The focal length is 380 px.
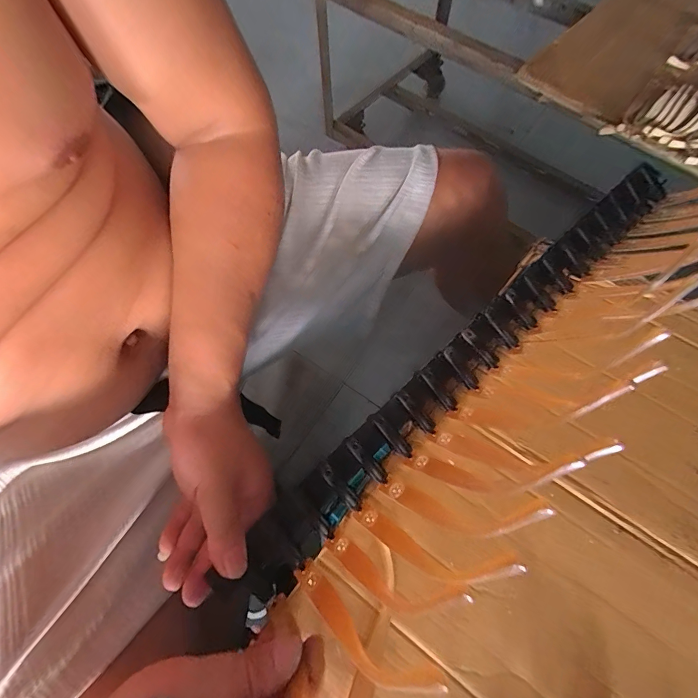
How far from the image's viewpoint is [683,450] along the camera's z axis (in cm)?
30.9

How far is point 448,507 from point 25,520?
32.7 centimetres

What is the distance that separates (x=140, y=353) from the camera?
0.998 ft

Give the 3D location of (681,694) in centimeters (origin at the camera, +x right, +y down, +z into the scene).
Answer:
(21.2, 22.0, 24.2)

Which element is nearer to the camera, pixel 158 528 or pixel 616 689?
pixel 616 689

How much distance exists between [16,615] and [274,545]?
189mm

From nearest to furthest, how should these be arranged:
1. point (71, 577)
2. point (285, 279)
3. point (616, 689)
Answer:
point (616, 689)
point (71, 577)
point (285, 279)

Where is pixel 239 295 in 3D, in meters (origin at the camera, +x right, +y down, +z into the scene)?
(-0.084, -0.041, 0.292)

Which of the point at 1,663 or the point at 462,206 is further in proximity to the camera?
the point at 462,206

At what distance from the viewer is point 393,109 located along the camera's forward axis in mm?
990

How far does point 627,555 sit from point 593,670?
78mm

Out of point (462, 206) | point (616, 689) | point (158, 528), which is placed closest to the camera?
point (616, 689)

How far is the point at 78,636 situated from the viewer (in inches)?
10.71

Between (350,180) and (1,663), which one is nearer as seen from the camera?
(1,663)

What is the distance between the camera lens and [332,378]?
80.5cm

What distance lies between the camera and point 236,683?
0.662 feet

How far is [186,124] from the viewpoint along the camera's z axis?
266 mm

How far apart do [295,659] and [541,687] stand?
0.543 ft

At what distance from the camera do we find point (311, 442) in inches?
31.49

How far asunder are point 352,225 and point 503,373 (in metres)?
0.224

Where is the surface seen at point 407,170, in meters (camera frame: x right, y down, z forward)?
(0.065, -0.200, 0.426)

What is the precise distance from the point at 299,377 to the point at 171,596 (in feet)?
1.746

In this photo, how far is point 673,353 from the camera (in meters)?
0.341
